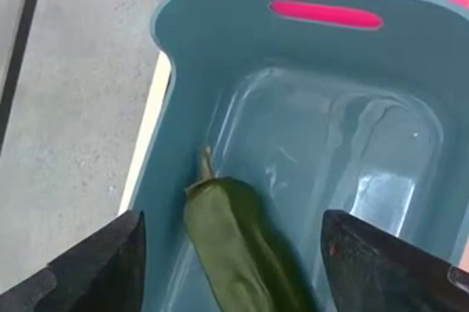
Which way and how far, horizontally and vertically, to line the fingers up with the long green pod? Round it. Don't use digits.
right: two centimetres, down: seven centimetres

In tool terms, how much left/right and up/down until the tool tip points at the teal basket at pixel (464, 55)? Round it. Don't use digits.
right: eight centimetres, up: four centimetres

How far is it, along the gripper's heading, from the fingertips to the teal basket? Round it. Don't use digits.
six centimetres

